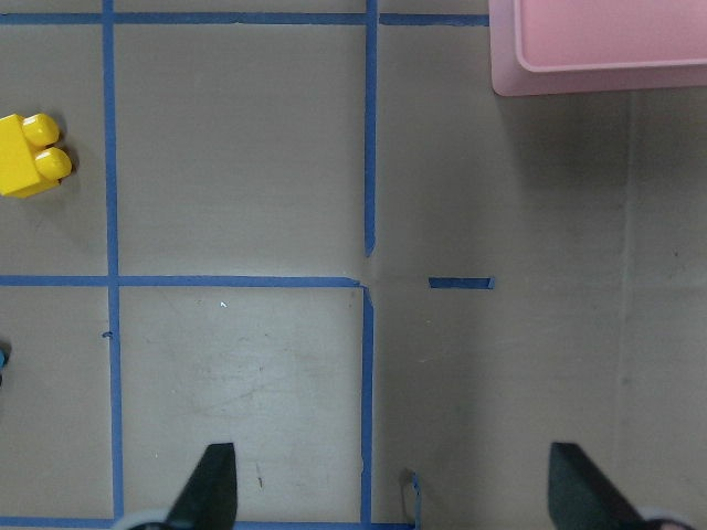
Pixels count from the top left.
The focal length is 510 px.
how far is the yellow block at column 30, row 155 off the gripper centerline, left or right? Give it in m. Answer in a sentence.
Lining my fingers up with the yellow block at column 30, row 155 takes a sideways move of 0.299 metres to the left.
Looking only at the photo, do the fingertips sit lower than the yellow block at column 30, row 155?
Yes.
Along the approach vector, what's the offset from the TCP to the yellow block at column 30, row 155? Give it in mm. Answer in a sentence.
In the gripper's forward direction, the gap from the tips to the yellow block at column 30, row 155 measures 298 millimetres.
